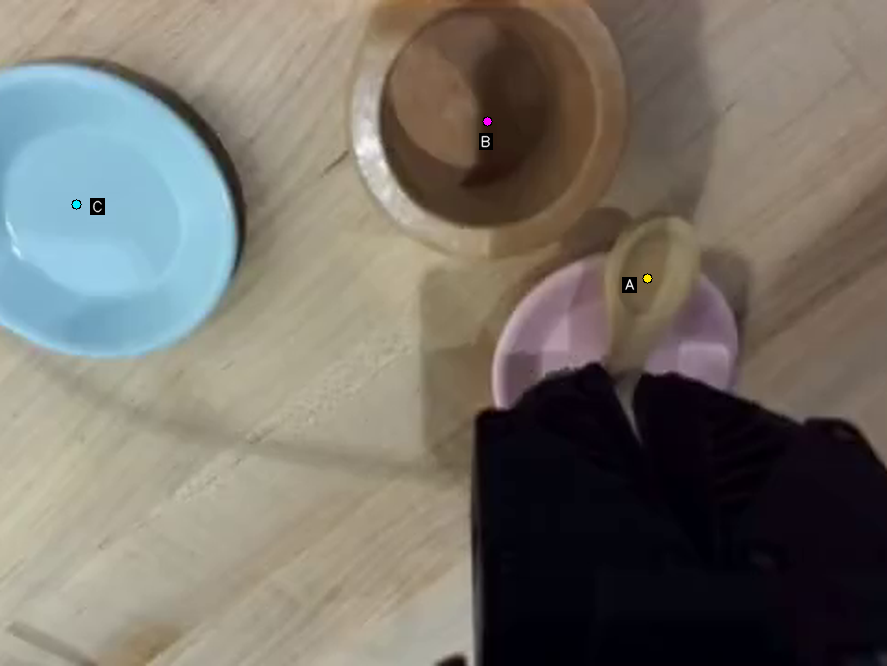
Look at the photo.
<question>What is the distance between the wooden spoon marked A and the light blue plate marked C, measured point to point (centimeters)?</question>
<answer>16.5</answer>
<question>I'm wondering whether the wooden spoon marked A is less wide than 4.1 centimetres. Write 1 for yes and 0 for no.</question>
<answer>1</answer>
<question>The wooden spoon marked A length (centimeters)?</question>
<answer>4.2</answer>
